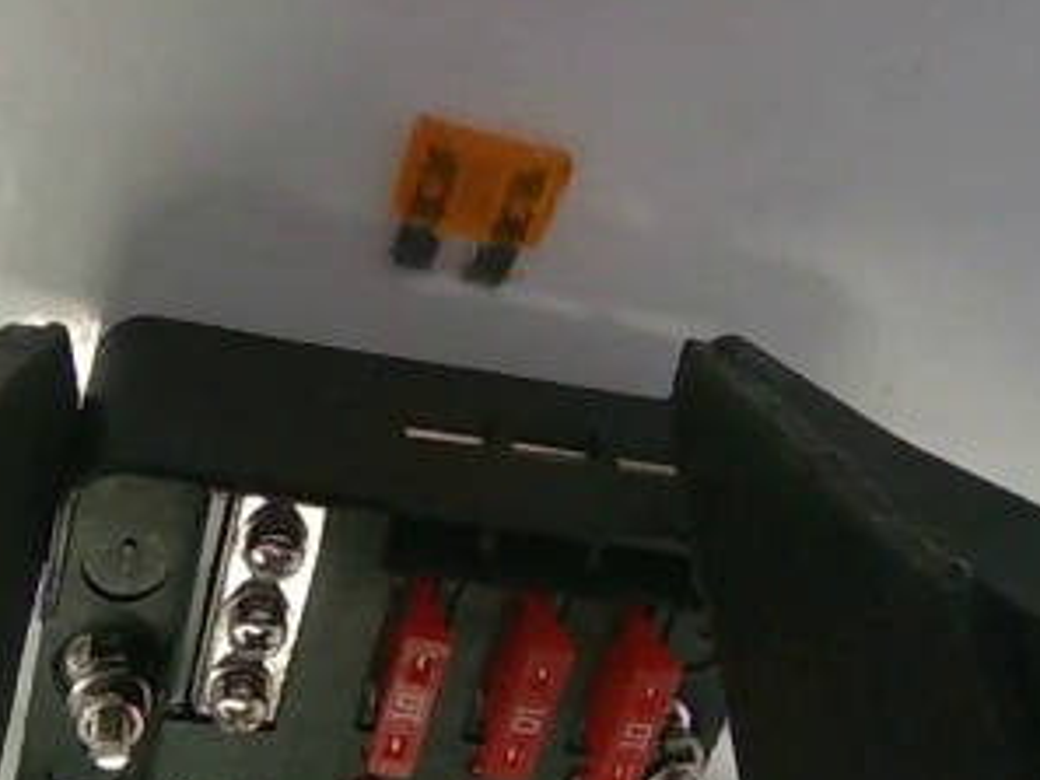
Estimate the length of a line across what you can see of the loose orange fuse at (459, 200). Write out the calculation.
Real span ≈ 1.9 cm
Edge pixels: (394, 185), (551, 222)
Apparent span = √((551 − 394)² + (222 − 185)²) = 161 px
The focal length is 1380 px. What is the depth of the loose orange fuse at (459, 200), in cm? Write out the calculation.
Depth = focal length × real span ÷ apparent span = 1380 × 1.9 ÷ 161 = 16.3 cm
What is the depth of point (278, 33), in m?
0.151
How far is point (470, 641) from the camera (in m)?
0.151
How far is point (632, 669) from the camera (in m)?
0.151
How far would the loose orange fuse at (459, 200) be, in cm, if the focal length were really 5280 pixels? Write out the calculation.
Depth = focal length × real span ÷ apparent span = 5280 × 1.9 ÷ 161 = 62.3 cm
